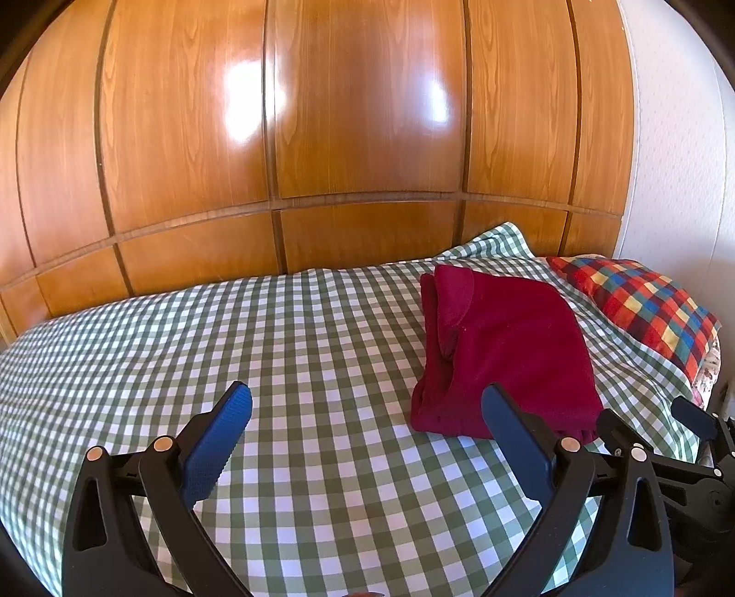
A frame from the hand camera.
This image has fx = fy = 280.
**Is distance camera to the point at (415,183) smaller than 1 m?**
Yes

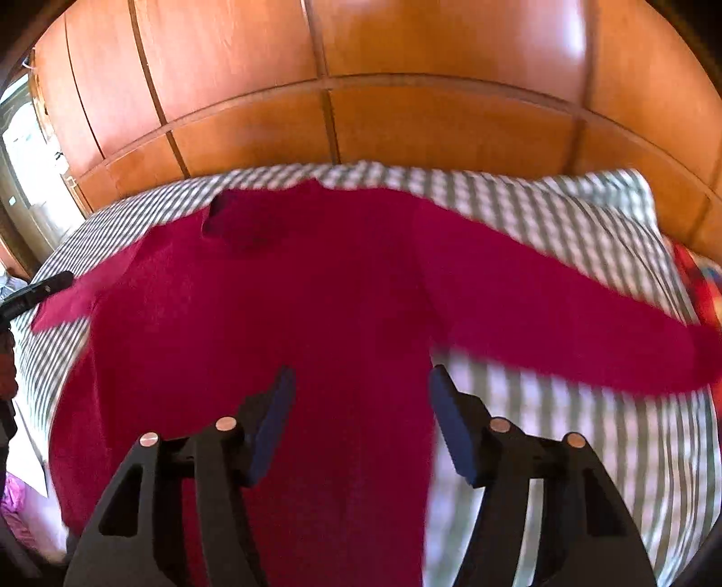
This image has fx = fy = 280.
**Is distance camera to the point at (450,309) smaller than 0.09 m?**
No

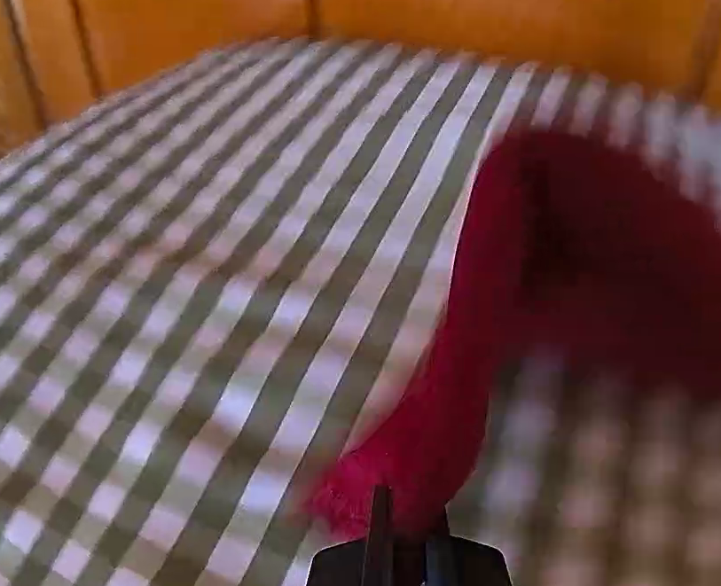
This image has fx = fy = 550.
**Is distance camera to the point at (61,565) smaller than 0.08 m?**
No

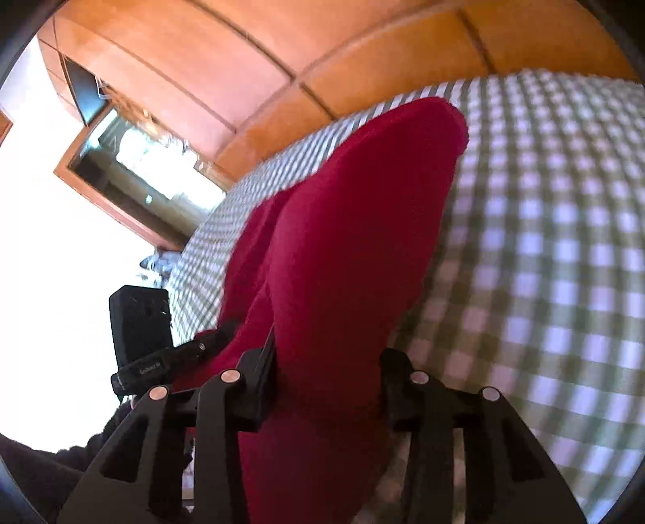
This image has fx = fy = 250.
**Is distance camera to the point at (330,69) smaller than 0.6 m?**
Yes

